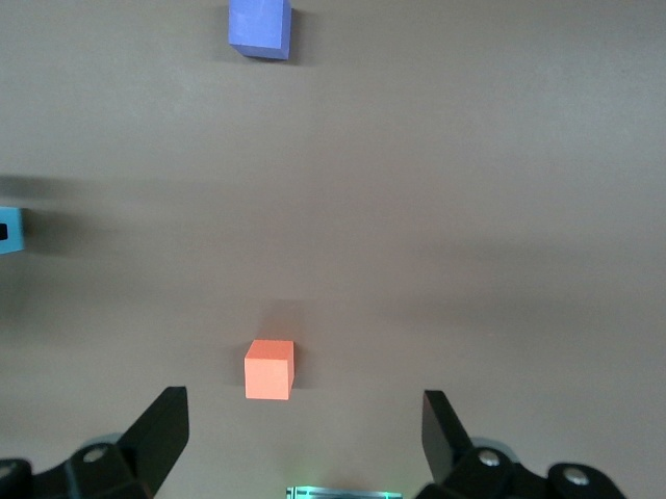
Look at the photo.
Q: Tell me: the purple block located at (258, 27) or the orange block located at (269, 368), which is nearer the camera?
A: The purple block is closest.
Q: does the blue block located at (8, 230) sit further than 49 inches away from the lens
A: nope
Q: Who's closer to the camera, the surface at (475, 420) or the surface at (87, 119)?
A: Closer: the surface at (87, 119)
Q: The surface at (117, 188) — depth?
A: About 21.7 inches.
Q: Report the depth value at the surface at (599, 201).
A: Close to 21.3 inches.
